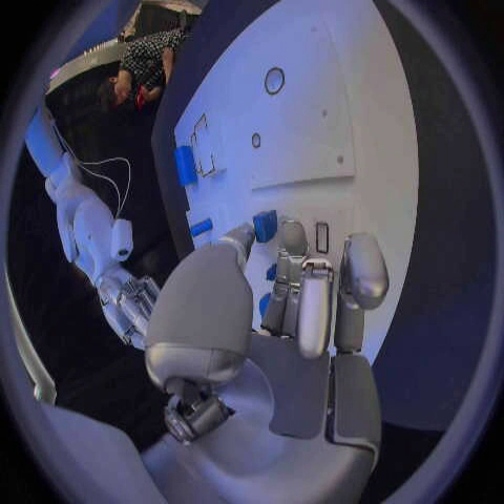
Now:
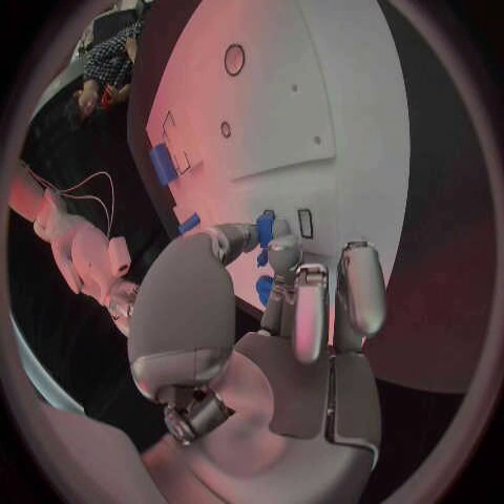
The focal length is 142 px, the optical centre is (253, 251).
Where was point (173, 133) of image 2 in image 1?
[203, 136]
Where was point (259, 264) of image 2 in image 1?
[268, 278]
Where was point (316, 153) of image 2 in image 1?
[338, 171]
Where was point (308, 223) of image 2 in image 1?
[324, 237]
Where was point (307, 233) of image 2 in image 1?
[322, 248]
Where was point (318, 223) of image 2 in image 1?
[334, 238]
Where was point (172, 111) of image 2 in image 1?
[207, 115]
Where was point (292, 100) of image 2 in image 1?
[321, 123]
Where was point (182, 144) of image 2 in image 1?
[210, 146]
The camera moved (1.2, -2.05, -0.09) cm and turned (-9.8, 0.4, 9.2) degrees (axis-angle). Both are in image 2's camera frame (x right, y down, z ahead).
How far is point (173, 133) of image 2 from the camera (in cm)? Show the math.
Match in image 1: (203, 136)
Lens distortion: too large to triangulate
Depth by eye ≈ 14.8 cm
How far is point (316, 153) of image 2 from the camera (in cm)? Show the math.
Match in image 1: (338, 171)
Lens distortion: too large to triangulate
Depth by eye ≈ 8.2 cm
